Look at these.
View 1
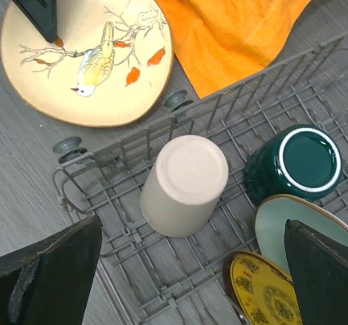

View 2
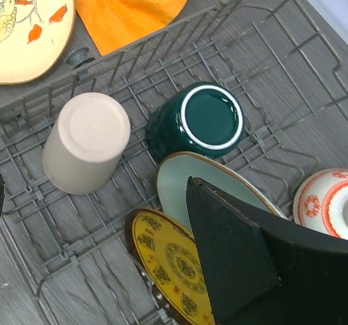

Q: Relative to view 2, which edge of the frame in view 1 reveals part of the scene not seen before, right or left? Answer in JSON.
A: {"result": "left"}
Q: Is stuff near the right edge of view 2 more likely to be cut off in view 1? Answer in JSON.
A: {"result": "yes"}
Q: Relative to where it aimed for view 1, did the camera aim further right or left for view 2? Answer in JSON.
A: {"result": "right"}
